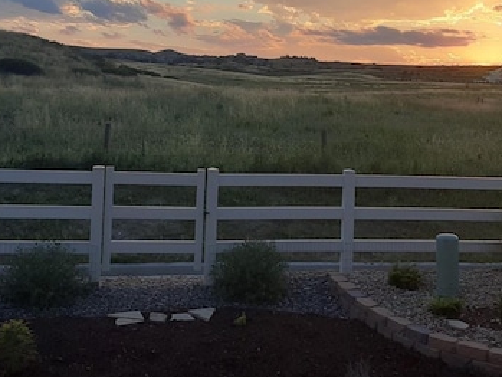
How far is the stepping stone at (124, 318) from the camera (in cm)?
568.0
